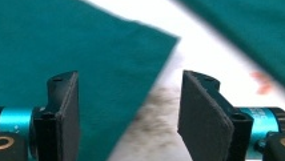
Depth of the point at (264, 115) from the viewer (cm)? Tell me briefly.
Depth: 8.4 cm.
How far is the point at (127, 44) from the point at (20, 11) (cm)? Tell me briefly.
Looks like 5.6 cm.
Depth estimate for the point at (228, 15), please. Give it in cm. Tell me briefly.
About 14.9 cm.
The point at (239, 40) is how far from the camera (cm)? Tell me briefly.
14.4 cm, roughly.
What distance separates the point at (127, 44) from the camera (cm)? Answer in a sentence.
It's about 13.9 cm away.
